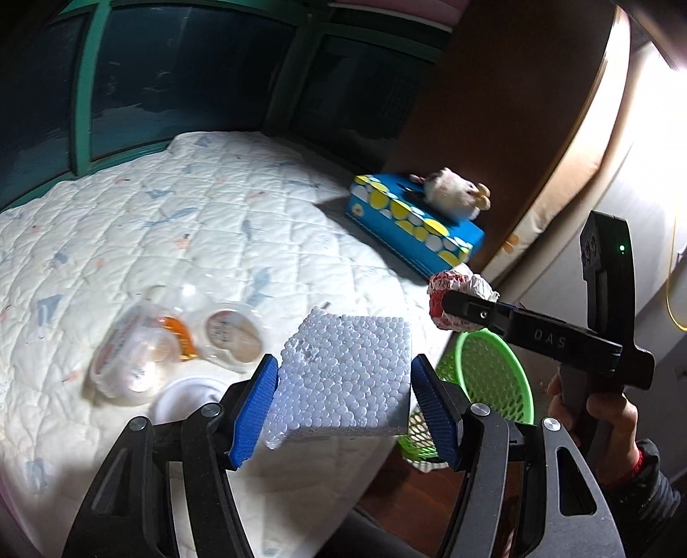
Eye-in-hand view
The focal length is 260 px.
- nearest to cam (the point at (x=359, y=240)|the point at (x=422, y=368)): the point at (x=422, y=368)
- deeper object, the point at (x=255, y=409) vs the point at (x=525, y=297): the point at (x=525, y=297)
- farther item, the point at (x=396, y=122) vs the point at (x=214, y=166): the point at (x=396, y=122)
- range to the point at (x=472, y=173): 440 mm
